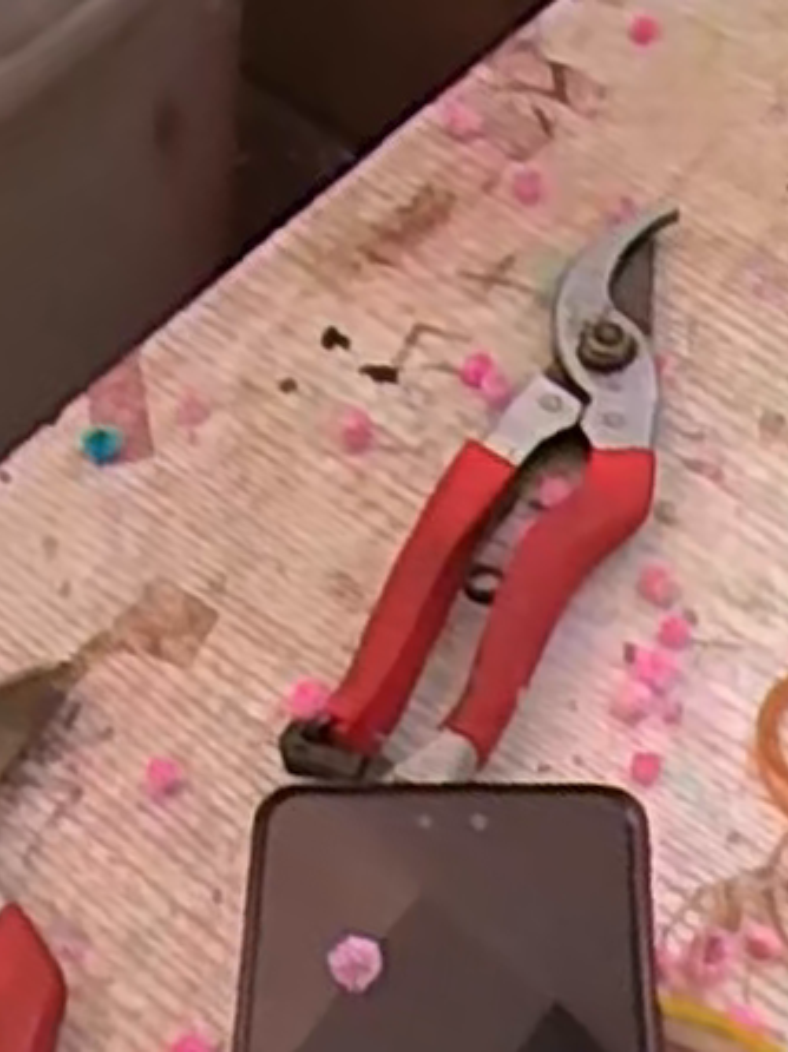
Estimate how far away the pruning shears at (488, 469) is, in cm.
45.1
